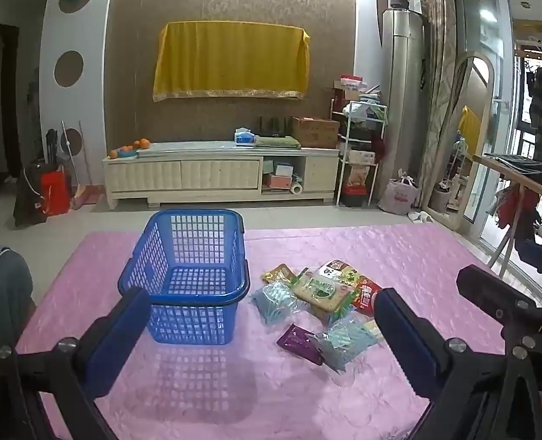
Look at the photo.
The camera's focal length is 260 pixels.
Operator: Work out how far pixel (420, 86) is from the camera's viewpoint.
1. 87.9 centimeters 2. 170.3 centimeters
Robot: 2
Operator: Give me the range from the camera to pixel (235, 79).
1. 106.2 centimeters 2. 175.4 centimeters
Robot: 2
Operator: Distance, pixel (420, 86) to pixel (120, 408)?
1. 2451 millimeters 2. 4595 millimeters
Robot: 1
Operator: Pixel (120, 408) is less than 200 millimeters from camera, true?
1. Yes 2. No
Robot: 2
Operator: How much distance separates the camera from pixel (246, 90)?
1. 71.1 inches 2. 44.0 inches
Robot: 1
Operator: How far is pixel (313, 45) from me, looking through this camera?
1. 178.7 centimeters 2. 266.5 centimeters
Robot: 1
